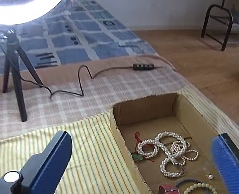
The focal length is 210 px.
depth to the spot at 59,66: 0.644 m
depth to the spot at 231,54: 1.685 m
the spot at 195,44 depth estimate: 1.770 m
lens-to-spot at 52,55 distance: 0.738 m
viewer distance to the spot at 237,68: 1.467 m
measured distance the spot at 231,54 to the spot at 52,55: 1.594 m
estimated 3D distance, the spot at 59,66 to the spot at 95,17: 0.632 m
